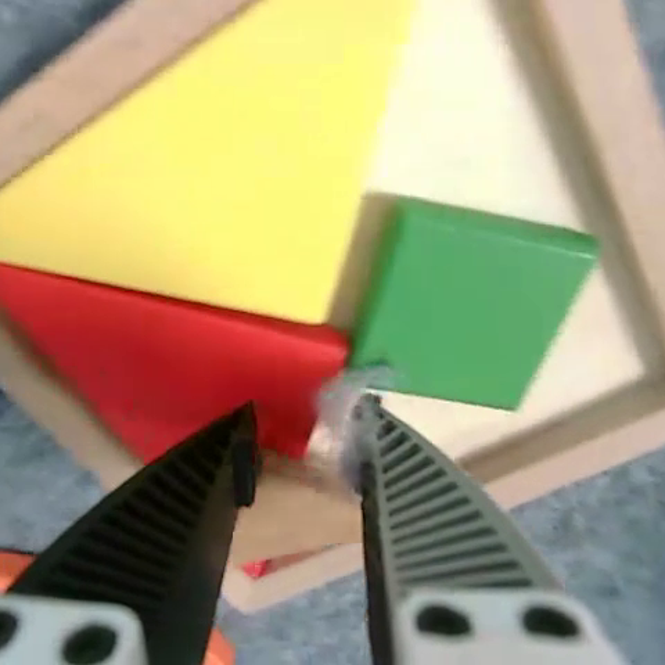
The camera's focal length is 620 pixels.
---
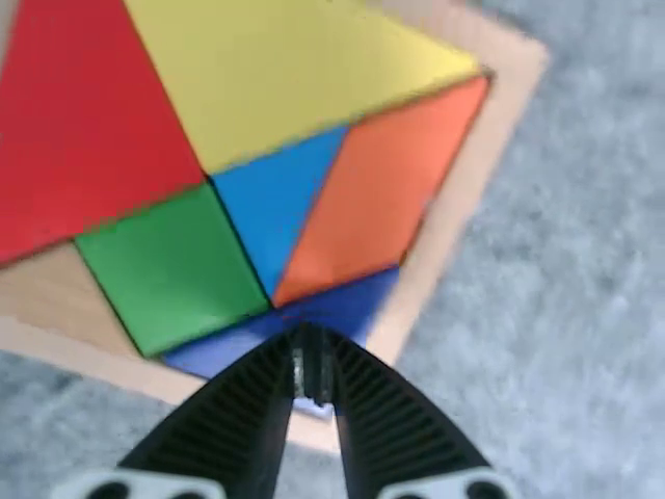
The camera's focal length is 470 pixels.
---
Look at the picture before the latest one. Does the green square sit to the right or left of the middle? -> right
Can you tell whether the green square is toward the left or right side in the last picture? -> left
